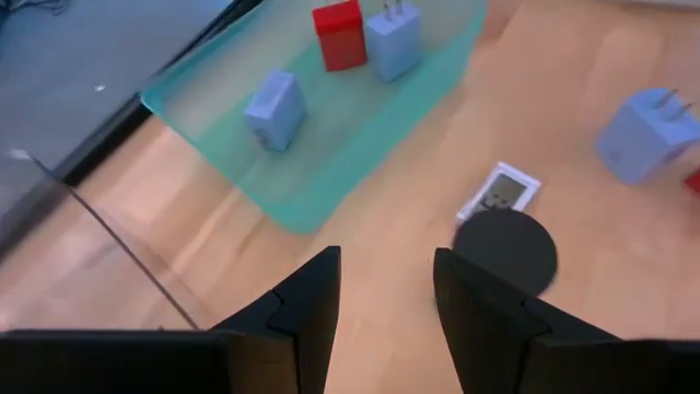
Centering the tool tip on the small white display near (509,189) calls for a sideways translation of 10.9 centimeters right.
In its own frame, the gripper should go toward the blue block near (650,132) by 19.0 centimeters right and 1.7 centimeters up.
The axial distance from the jaws to the small white display near (509,189) is 16.1 centimeters.
Along the camera's viewing axis, the blue block near (650,132) is 23.7 centimeters out.
